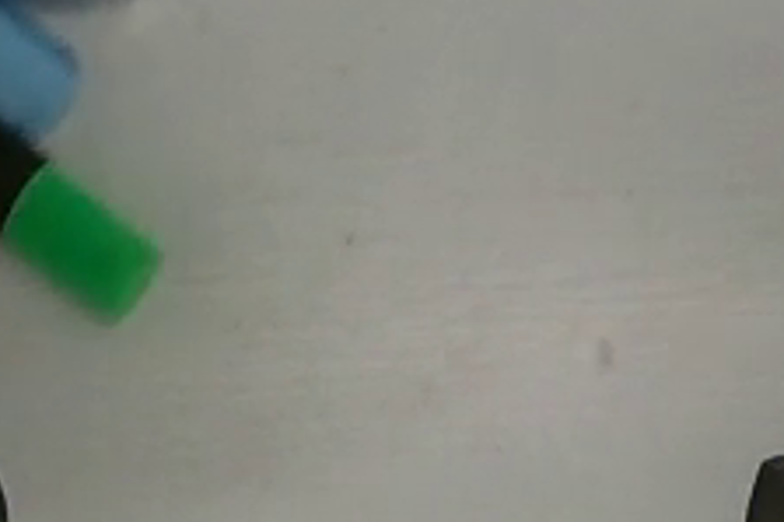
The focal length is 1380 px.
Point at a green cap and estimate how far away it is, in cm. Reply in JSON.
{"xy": [61, 225], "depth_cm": 30.1}
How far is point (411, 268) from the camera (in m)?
0.33
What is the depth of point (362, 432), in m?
0.33
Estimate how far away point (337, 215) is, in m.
0.33
